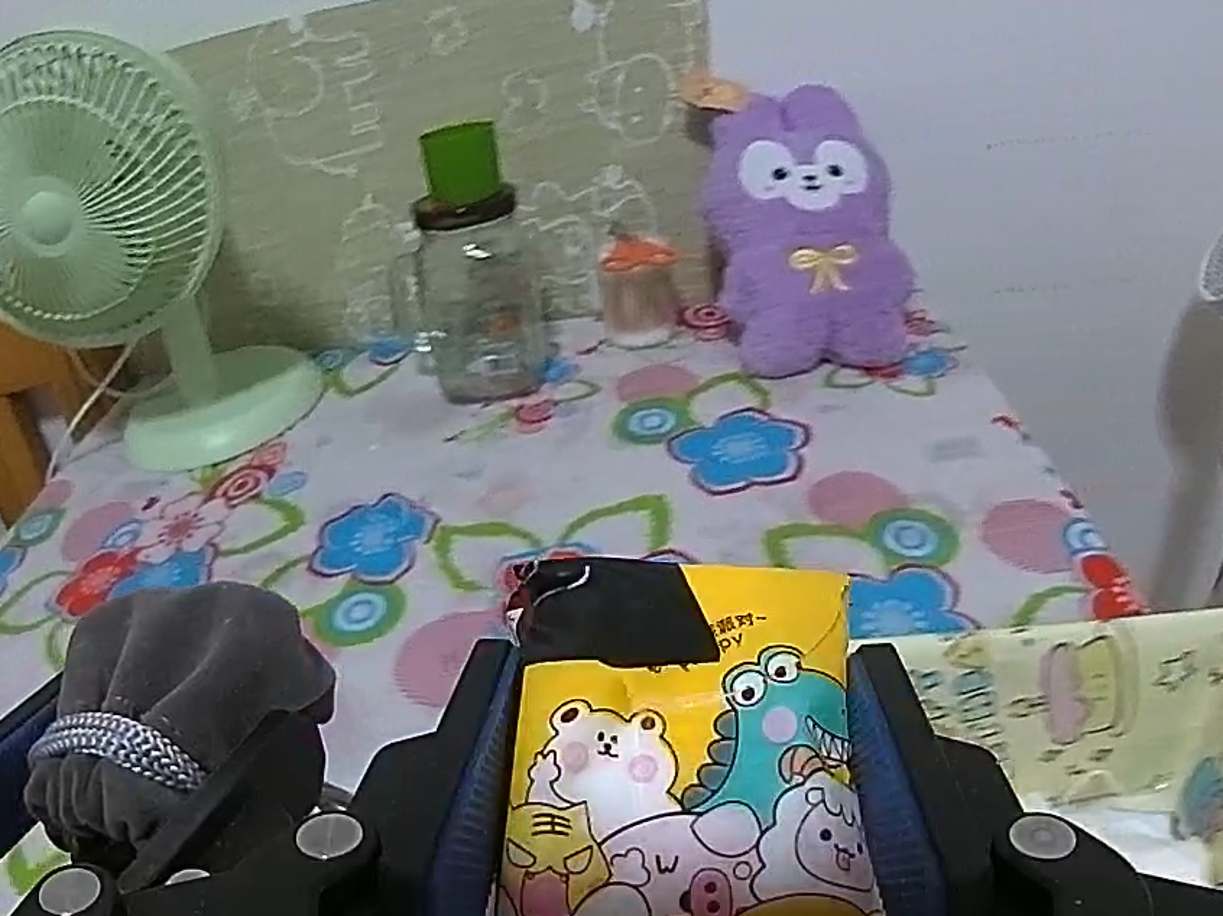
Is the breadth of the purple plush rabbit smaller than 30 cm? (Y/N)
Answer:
Y.
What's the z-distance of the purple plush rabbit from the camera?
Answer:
Roughly 60.0 cm.
